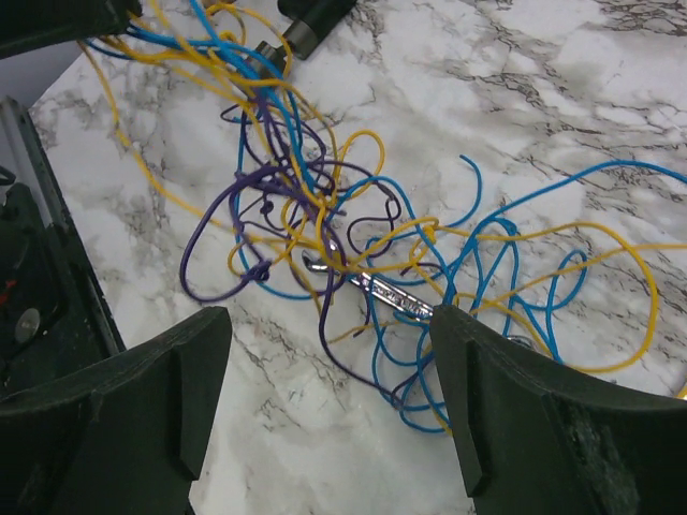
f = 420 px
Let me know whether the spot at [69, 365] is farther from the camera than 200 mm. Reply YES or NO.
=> YES.
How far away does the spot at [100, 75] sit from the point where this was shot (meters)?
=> About 0.462 m.
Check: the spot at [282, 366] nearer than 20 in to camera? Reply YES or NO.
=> YES.
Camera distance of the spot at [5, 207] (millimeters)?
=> About 428 mm.
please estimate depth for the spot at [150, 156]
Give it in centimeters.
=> About 37.4 cm.
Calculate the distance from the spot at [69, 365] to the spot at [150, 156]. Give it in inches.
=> About 7.3 in.
